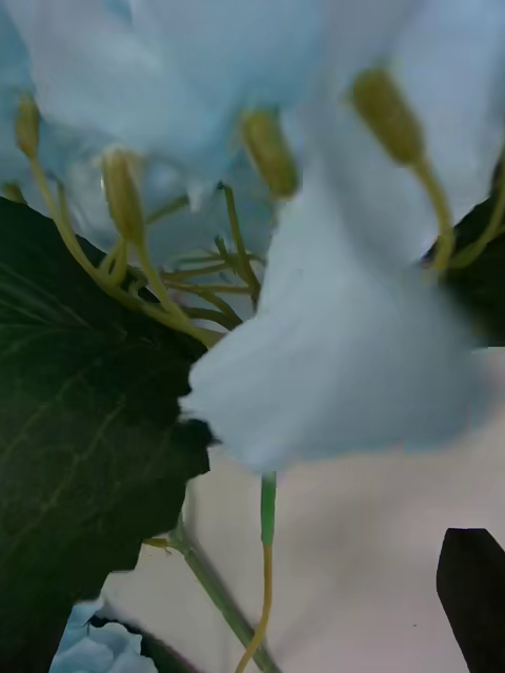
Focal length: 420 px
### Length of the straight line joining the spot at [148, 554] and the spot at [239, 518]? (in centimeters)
5.7 cm

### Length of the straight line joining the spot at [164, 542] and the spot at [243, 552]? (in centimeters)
3.9 cm

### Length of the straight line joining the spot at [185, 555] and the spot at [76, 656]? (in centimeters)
7.7 cm

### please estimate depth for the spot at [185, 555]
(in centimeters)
18.9 cm

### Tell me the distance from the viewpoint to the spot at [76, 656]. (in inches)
7.8 in

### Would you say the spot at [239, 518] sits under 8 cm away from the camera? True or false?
False

